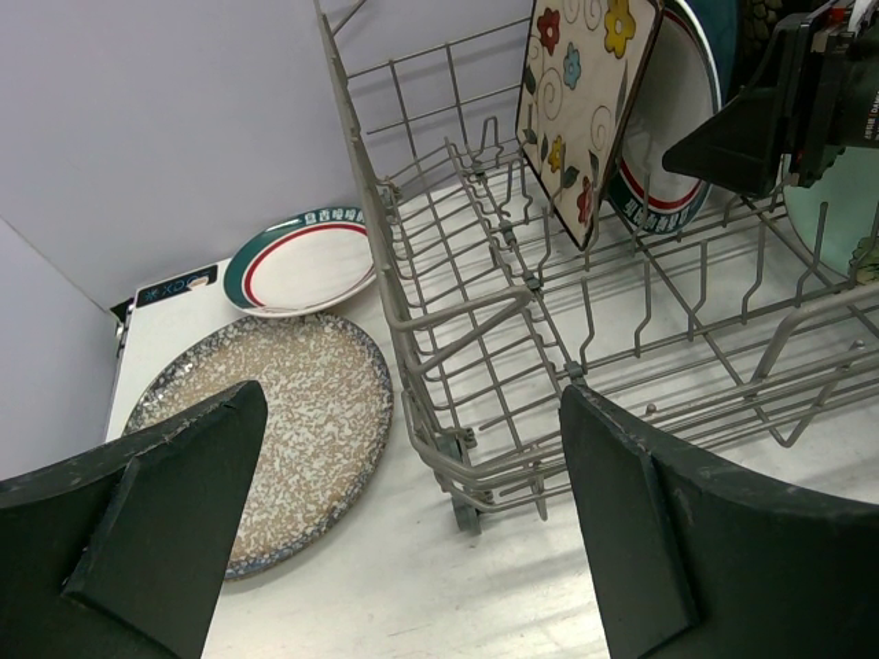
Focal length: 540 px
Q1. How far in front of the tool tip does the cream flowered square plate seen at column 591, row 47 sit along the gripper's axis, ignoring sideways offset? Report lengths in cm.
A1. 37.5

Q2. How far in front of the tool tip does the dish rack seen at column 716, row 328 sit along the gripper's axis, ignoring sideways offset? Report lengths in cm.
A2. 21.4

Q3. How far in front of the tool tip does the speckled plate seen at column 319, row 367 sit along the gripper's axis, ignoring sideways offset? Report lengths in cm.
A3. 23.1

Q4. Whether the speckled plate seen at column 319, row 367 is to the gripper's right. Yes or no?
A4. No.

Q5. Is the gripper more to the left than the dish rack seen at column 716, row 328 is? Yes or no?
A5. Yes.

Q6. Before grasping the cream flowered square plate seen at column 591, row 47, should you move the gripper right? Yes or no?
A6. Yes.

